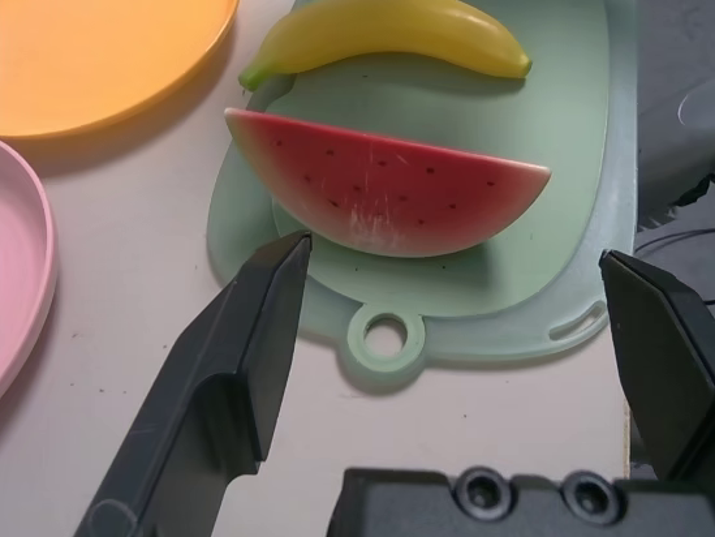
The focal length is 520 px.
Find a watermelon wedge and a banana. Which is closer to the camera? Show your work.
Watermelon wedge: pixel (380, 196), depth ≈ 20.4 cm
Banana: pixel (375, 20), depth ≈ 28.6 cm
Compare the depths: 20.4 < 28.6
Answer: watermelon wedge
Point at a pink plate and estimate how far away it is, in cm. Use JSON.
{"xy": [25, 217], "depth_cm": 25.2}
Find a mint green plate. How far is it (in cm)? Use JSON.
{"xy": [520, 295], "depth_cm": 22.3}
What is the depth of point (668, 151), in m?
0.440
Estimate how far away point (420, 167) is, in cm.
19.2
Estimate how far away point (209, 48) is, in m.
0.291
